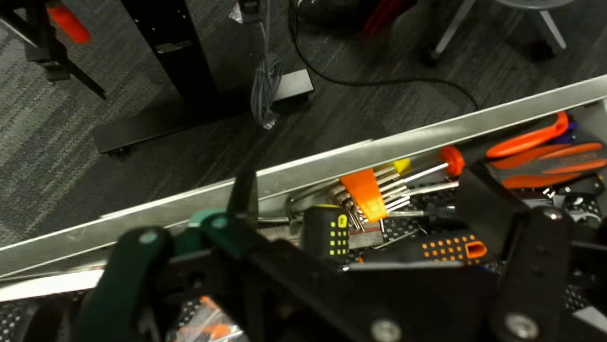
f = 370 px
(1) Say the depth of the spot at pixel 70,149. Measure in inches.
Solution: about 40.1 in
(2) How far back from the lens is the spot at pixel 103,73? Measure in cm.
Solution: about 106.6 cm
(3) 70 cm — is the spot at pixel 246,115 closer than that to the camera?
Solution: nope
